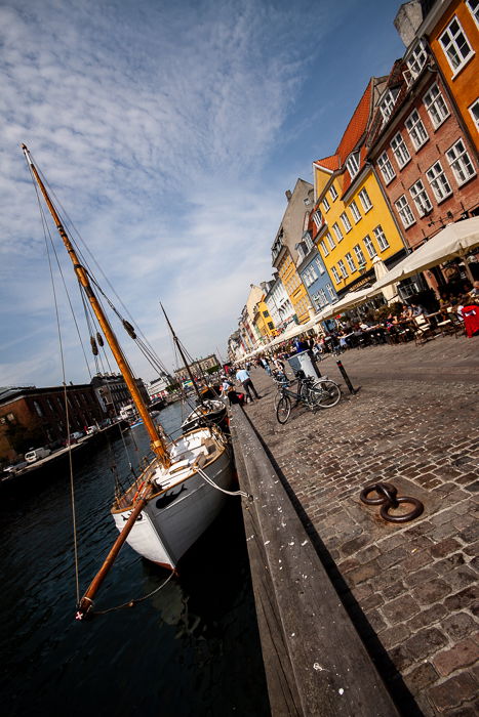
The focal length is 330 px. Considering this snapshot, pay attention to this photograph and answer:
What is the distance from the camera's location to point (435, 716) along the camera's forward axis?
1.96 m

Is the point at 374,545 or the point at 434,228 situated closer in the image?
the point at 374,545

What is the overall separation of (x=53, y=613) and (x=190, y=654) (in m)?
5.53

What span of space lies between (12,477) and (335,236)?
3794 centimetres

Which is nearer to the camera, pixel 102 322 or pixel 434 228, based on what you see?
pixel 102 322

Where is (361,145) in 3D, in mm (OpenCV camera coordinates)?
(7946, -13856, 21312)

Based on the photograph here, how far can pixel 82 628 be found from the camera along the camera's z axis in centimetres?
745

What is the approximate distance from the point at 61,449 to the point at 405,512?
2120 inches

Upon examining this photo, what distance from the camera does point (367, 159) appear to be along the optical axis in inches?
798

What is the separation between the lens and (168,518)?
7.12 m

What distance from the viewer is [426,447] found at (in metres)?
5.07

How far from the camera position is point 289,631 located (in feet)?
9.00

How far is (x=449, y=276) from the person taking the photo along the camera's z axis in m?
16.2

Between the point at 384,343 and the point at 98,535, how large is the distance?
16174mm

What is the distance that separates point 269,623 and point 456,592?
1.80m

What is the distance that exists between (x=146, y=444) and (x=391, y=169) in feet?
111

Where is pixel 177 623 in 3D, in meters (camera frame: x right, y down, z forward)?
(-1.17, 5.03, 6.21)

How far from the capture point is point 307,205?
3962 centimetres

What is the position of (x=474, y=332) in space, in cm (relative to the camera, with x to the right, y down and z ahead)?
(743, -83, 1035)

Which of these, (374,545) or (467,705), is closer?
(467,705)

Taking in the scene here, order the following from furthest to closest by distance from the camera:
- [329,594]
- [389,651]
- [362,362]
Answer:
[362,362] → [329,594] → [389,651]

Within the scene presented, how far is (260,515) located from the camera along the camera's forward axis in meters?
4.90

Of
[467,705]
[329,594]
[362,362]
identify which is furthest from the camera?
[362,362]
